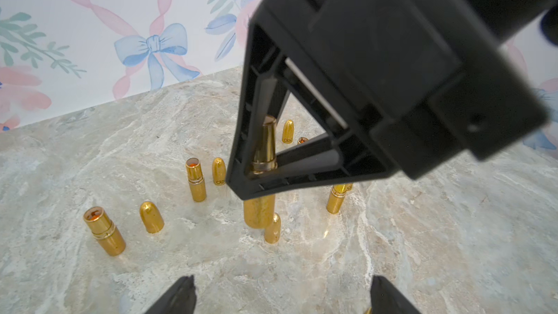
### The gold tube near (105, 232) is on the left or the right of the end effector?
Left

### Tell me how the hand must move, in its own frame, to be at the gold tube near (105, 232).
17.4 cm left, 8.2 cm down, 10.9 cm forward

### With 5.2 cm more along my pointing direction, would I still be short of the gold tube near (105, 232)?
Yes

